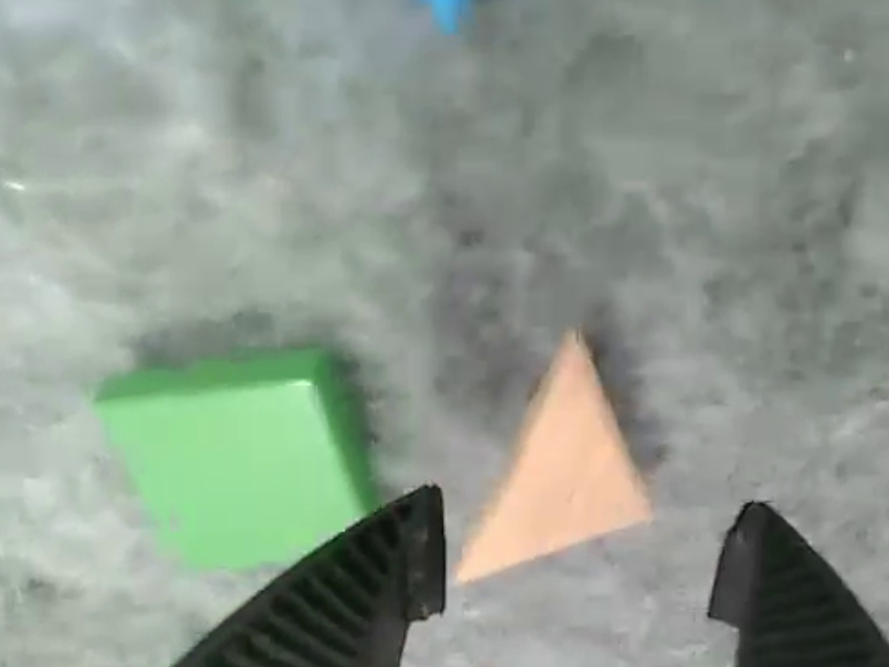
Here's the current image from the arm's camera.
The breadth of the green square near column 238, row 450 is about 0.04 metres.
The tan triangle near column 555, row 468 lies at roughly 0.13 metres from the camera.
